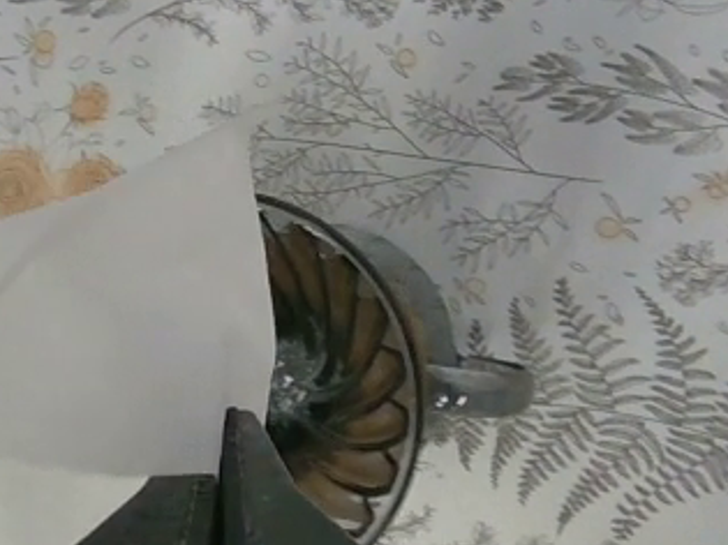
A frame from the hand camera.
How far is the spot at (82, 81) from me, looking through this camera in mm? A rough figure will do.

Looks like 413 mm.

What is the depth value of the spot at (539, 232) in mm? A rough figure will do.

Maybe 380 mm.

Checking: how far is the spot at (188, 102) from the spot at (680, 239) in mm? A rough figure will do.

Around 212 mm, point to point.

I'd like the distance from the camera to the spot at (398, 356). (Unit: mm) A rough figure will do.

Roughly 270 mm from the viewpoint.

